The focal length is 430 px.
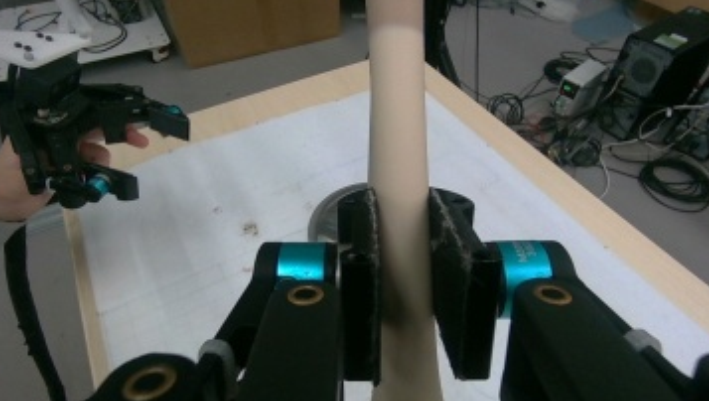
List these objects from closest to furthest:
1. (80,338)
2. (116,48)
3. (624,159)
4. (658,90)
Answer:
(80,338), (658,90), (624,159), (116,48)

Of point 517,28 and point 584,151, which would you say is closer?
point 584,151

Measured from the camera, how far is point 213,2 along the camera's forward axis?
5.842 feet

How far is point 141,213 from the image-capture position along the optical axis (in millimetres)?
508

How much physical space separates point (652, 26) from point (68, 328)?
204.4cm

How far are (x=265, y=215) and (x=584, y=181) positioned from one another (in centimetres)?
134.1

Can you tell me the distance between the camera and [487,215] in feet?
1.675

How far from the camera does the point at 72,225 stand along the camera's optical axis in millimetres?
499

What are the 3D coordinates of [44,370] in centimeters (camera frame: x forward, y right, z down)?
(58.2, -42.2, 23.2)

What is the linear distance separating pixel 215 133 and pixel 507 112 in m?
1.415

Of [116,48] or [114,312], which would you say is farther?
[116,48]

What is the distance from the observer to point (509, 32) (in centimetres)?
222.8

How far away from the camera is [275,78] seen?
1.889m

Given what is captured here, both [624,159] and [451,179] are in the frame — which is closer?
[451,179]

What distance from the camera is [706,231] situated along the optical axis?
1351mm

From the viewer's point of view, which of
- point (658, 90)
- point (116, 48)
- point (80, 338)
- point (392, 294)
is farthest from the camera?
point (116, 48)

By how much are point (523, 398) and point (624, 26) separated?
110.23 inches

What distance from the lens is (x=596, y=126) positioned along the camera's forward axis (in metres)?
1.664

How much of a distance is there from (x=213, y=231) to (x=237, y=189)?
0.223 ft

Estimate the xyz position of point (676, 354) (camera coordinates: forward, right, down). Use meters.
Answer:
(0.395, 0.300, 0.144)

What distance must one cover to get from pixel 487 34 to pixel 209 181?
2056 mm

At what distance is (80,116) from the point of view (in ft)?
1.171

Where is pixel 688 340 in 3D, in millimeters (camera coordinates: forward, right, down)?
(404, 318, 134)
